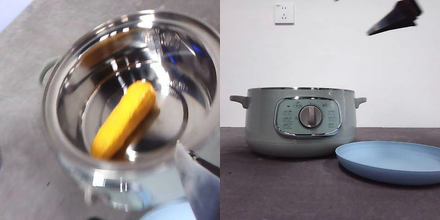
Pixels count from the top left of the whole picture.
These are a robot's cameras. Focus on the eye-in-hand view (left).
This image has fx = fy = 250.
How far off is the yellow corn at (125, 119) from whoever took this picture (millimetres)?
roughly 342 mm
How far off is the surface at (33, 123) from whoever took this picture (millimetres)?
roughly 505 mm
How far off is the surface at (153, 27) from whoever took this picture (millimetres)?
roughly 352 mm
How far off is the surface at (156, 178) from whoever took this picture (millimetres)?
roughly 261 mm
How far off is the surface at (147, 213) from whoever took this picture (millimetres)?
roughly 350 mm
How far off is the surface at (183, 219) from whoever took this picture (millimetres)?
roughly 327 mm
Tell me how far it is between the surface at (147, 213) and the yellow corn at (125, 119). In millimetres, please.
roughly 131 mm
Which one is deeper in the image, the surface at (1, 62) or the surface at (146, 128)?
the surface at (1, 62)
